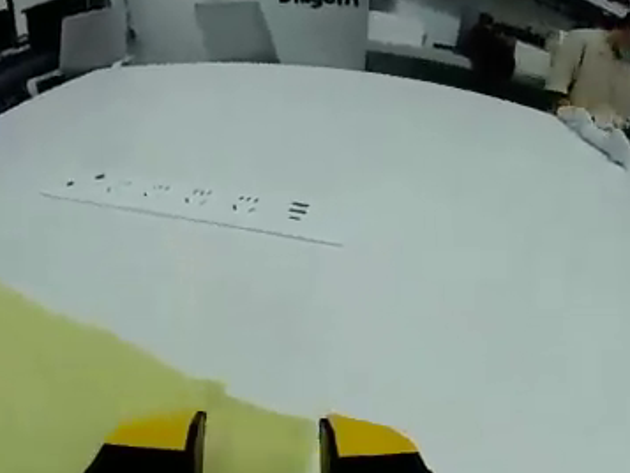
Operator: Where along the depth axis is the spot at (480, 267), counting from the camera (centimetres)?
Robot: 25.1 centimetres
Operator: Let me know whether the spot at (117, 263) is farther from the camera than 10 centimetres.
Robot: yes
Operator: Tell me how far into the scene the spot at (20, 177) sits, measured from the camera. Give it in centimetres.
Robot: 32.3 centimetres
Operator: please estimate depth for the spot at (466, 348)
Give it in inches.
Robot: 7.6 inches
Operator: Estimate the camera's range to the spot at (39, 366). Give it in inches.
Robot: 5.7 inches
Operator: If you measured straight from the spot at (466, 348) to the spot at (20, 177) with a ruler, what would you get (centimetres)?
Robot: 45.8 centimetres
